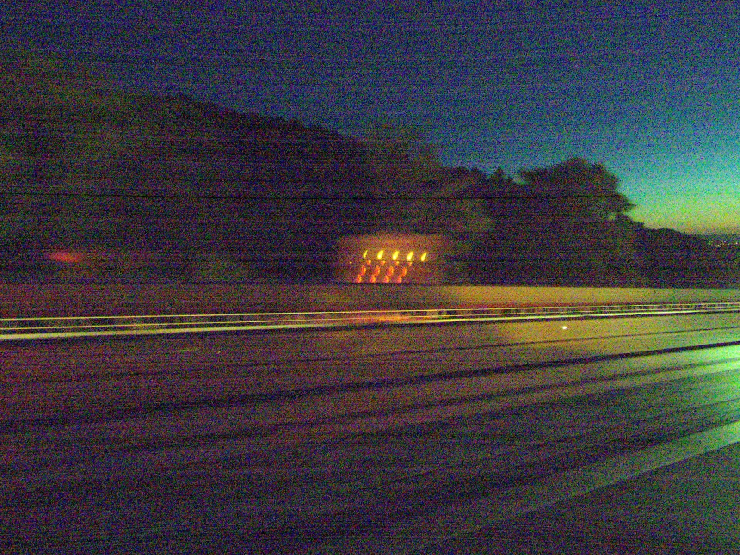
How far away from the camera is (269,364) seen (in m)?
2.87

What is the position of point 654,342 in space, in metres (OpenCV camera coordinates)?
(3.19, 0.70, 5.10)

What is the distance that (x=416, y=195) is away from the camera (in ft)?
139

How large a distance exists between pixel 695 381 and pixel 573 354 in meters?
3.51

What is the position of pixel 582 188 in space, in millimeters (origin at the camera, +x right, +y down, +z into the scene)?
(24010, -9583, 51429)

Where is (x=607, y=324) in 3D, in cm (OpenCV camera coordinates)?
(237, 45, 453)

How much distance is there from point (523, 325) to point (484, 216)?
120ft

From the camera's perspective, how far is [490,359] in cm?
381

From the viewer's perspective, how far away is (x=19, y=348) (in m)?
2.22

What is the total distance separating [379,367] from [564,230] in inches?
2180

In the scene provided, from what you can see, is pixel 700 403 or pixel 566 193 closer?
pixel 700 403

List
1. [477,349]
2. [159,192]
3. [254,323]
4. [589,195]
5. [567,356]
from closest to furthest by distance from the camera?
[254,323], [477,349], [567,356], [159,192], [589,195]

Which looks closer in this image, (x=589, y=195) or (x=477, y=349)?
(x=477, y=349)

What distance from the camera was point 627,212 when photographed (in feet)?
192

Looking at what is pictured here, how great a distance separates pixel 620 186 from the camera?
2418 inches

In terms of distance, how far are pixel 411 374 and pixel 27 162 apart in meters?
33.1

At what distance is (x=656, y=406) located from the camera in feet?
17.9

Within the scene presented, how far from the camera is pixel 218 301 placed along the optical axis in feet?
9.01

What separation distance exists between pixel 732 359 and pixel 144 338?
693cm

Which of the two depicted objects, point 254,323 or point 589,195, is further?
point 589,195

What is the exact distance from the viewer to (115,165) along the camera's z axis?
35.8 metres

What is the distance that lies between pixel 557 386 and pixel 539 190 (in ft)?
182

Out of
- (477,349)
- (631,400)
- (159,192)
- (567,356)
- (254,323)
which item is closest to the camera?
(254,323)
